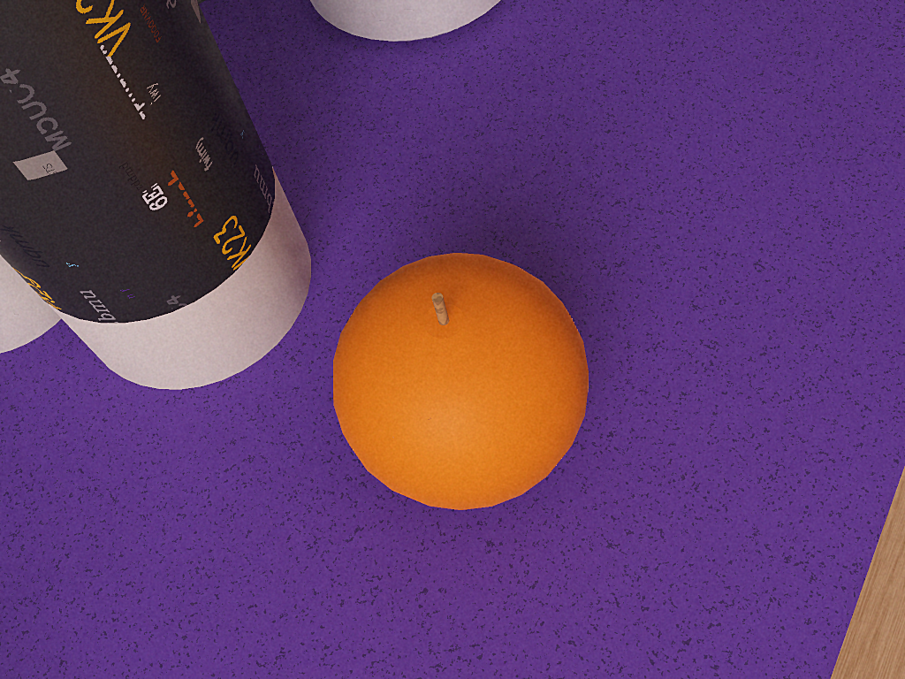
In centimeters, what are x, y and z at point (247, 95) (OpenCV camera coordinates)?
(-7.5, -8.9, 34.7)

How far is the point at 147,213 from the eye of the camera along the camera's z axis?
8.80 inches

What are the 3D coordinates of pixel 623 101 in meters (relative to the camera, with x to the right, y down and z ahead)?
(0.058, -0.081, 0.322)

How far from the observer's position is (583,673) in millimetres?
233

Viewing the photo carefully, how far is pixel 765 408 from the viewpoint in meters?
0.261

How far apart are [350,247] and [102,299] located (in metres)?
0.087

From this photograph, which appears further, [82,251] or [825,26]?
[825,26]

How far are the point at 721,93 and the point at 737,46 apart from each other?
22 millimetres

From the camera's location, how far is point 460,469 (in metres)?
0.218

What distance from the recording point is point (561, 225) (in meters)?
0.300

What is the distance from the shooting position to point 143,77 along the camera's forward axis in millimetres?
201

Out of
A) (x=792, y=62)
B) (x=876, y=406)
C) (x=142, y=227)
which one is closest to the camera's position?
(x=142, y=227)

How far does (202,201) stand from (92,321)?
5.1cm

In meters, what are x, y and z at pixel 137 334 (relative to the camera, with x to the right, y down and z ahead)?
(-0.086, -0.001, 0.260)

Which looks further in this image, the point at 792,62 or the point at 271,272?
the point at 792,62

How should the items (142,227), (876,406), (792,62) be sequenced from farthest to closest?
(792,62)
(876,406)
(142,227)

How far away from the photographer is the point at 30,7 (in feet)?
0.568

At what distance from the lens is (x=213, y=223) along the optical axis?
241 mm

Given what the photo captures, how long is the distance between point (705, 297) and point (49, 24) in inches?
7.40

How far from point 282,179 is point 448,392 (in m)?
0.143

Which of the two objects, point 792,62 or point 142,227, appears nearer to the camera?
point 142,227

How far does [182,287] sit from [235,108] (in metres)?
0.048

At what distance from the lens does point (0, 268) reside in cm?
27.9
